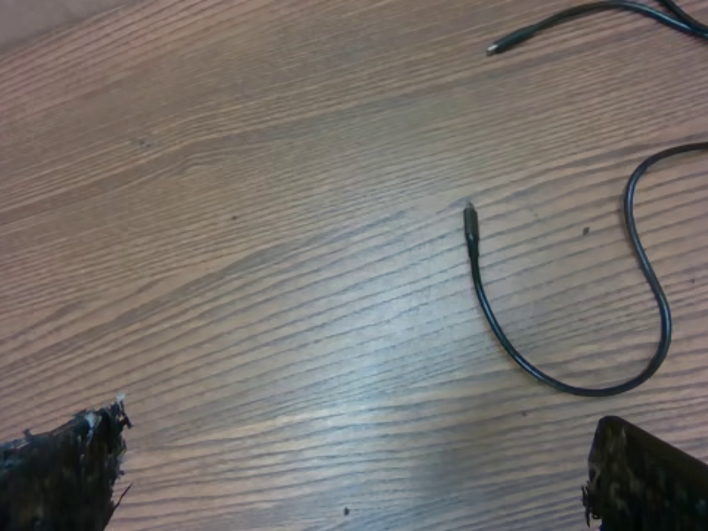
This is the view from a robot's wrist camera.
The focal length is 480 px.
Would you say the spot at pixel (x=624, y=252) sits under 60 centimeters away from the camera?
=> Yes
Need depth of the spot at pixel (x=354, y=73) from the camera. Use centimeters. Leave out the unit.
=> 37
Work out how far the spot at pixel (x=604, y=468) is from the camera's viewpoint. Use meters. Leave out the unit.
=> 0.09
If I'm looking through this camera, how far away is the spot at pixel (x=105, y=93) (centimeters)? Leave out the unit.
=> 41
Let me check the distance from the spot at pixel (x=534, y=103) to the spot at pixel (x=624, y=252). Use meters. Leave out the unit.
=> 0.12
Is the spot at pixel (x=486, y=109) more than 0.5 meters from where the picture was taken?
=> No
